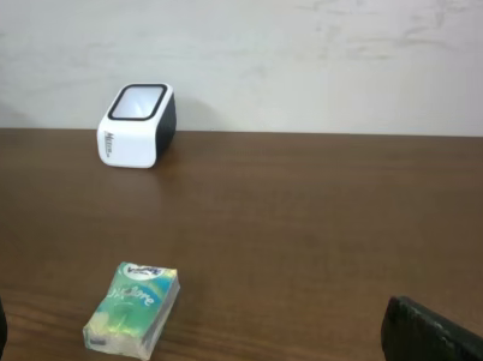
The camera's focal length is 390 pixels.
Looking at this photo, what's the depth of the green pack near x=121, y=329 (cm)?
27.6 cm

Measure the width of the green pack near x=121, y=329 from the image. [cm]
5.0 cm

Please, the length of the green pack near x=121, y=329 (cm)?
7.0 cm

